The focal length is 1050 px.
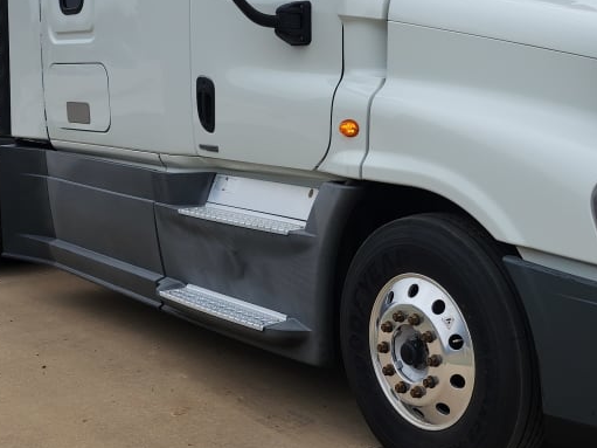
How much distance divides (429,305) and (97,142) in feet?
9.34

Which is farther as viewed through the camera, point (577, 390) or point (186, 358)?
point (186, 358)

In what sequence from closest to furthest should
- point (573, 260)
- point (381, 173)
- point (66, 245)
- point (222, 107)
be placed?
point (573, 260), point (381, 173), point (222, 107), point (66, 245)

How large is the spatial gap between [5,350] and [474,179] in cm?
328

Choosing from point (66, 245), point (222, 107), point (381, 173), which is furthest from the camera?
point (66, 245)

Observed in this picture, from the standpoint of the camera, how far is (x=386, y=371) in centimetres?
417

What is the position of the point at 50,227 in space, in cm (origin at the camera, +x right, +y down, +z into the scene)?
(-153, 1, 670)

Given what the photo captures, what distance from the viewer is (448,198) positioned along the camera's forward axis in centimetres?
380

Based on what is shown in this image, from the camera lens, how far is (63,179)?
645 centimetres

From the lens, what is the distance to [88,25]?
6014 millimetres

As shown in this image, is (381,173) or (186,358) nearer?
(381,173)

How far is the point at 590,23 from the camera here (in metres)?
3.55

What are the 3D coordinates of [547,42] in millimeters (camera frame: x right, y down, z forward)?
(876, -635, 3608)

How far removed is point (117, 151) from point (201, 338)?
3.82 feet

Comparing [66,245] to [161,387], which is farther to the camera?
[66,245]

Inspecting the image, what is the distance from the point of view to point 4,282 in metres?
7.72

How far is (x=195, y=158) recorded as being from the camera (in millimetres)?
5305

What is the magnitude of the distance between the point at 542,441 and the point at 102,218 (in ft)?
10.1

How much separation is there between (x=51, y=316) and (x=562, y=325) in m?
4.05

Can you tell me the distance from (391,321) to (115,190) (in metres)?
2.32

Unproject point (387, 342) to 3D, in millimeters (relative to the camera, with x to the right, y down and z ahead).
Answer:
(346, 452, 4122)

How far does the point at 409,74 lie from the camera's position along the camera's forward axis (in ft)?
13.4

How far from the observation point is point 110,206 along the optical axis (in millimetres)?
5933
